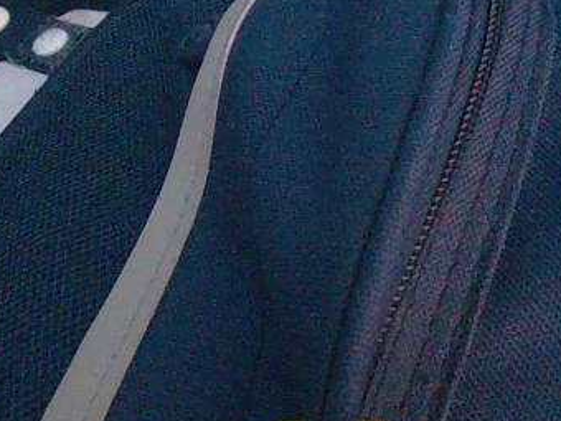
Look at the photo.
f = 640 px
Seen from the camera, point (73, 314) lies at a depth of 115 mm.
From where the picture was taken, point (398, 263) is about 83 mm away.
The estimated distance from point (509, 142) to point (418, 362) is 35 mm.
Looking through the camera, point (509, 142) is about 92 mm away.
The z-distance from the camera to point (418, 362) is 86 mm.
Measured point to point, point (122, 345) and point (193, 316) are 13 mm apart.
Point (398, 263) and point (83, 406) are 59 mm apart.
The range from the camera to point (193, 316) is 111 mm.
